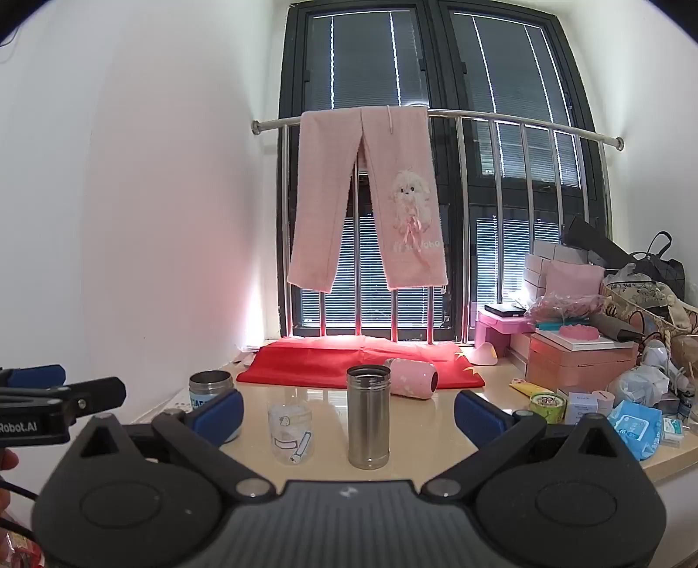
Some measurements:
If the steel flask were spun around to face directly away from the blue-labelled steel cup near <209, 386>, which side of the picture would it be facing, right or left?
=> Right
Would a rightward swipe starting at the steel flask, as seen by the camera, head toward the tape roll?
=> Yes
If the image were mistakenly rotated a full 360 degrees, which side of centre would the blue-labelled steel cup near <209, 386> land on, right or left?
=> Left
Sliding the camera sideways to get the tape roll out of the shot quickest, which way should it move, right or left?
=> Left
